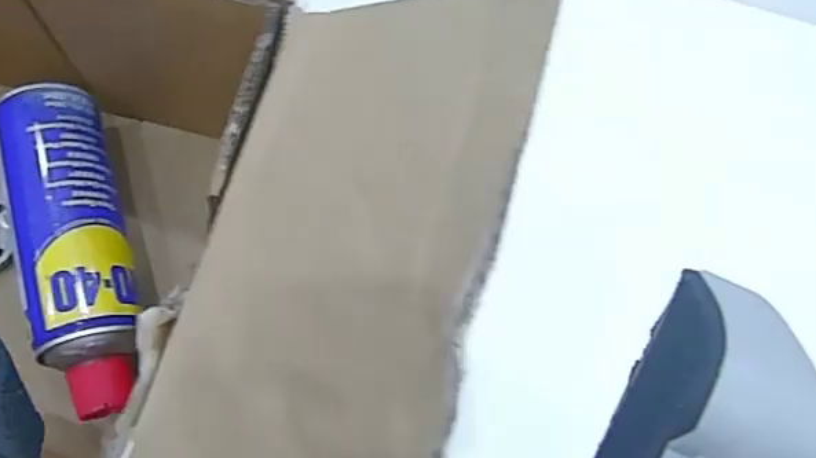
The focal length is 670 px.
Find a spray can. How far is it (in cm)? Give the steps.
Location: (59, 186)
Edges: (42, 84), (103, 414)
Apparent size = √((103 − 42)² + (414 − 84)²) = 336 px
True size ≈ 19.5 cm
Distance from the camera = focal length × true size ÷ apparent size = 670 × 19.5 ÷ 336 = 38.9 cm
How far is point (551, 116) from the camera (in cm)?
45.3
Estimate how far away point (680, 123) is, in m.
0.451
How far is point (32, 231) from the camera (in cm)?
36.5
